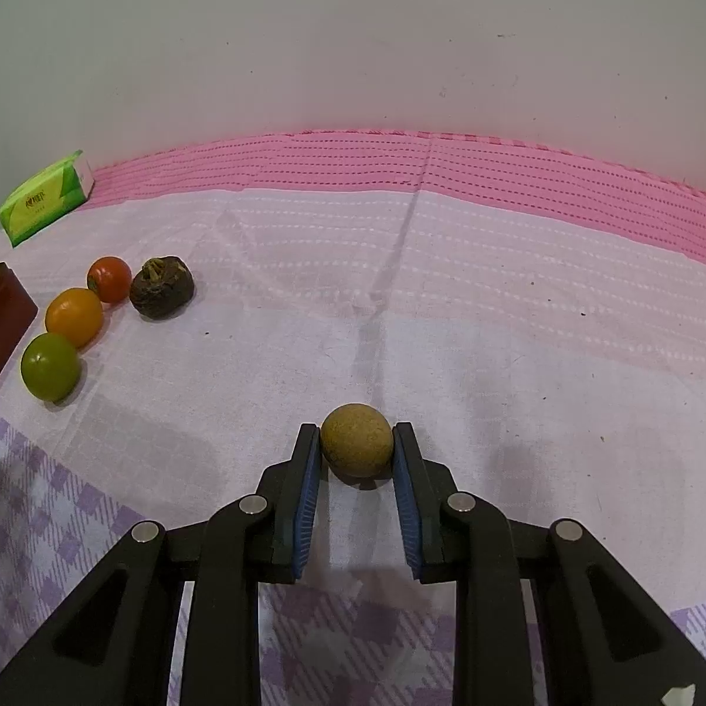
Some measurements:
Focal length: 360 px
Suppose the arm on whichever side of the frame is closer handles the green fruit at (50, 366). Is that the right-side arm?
no
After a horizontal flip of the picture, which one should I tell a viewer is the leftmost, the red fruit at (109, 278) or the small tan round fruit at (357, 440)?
the small tan round fruit
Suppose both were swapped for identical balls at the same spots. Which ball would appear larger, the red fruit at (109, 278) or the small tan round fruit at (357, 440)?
the small tan round fruit
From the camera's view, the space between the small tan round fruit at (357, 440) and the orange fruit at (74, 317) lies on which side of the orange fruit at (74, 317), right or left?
right
